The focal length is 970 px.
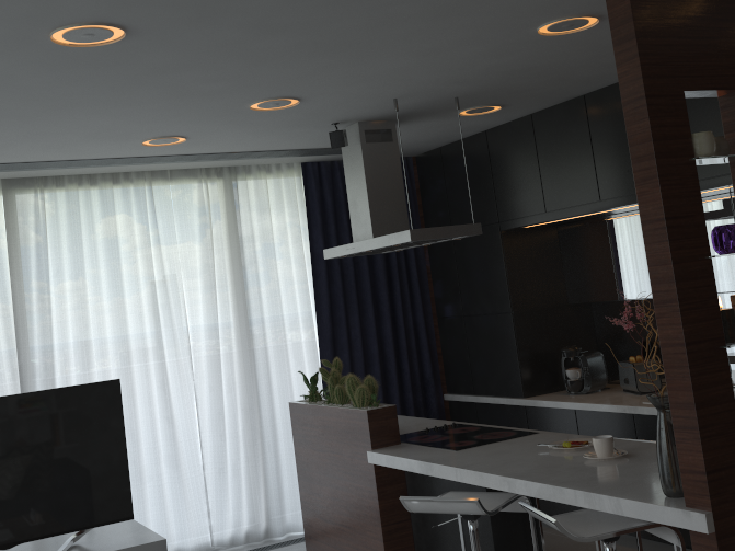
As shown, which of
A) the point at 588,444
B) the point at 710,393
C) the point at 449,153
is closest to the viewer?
the point at 710,393

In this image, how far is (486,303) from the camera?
6.70 meters

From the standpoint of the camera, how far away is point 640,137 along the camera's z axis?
3186 millimetres

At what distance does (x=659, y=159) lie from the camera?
124 inches

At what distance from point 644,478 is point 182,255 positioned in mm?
3730

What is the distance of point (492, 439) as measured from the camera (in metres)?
4.95

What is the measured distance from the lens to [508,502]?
4.13 m

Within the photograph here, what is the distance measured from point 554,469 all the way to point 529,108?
2.57 metres

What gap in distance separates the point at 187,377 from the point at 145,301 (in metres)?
0.58

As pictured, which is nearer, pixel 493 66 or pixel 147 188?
pixel 493 66

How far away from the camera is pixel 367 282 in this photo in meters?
7.06

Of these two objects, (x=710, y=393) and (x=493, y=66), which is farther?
(x=493, y=66)

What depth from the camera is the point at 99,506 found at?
15.9 ft

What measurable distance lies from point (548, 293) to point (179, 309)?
8.16 ft

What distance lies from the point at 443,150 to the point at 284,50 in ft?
10.9

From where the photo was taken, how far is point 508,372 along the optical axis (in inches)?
259

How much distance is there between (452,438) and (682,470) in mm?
2024

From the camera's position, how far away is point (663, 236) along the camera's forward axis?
315 cm

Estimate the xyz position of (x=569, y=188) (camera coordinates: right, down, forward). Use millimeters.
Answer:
(1205, -521, 5819)

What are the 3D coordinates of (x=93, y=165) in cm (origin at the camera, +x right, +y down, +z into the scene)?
(-168, -67, 585)

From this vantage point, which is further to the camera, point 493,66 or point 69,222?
point 69,222

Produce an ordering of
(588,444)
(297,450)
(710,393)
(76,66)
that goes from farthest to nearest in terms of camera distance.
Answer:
(297,450) → (588,444) → (76,66) → (710,393)

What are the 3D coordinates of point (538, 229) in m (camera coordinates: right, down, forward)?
(1.16, -0.32, 6.62)
